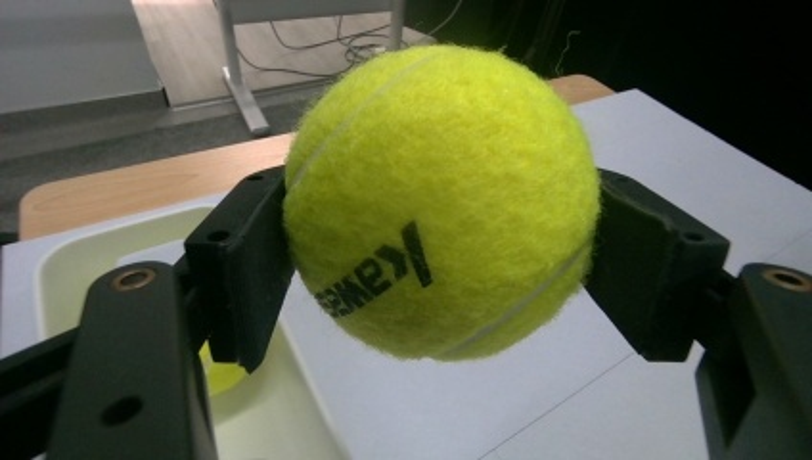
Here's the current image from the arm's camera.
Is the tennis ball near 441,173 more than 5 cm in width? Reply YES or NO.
YES.
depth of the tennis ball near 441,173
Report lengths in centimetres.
About 7.4 cm.
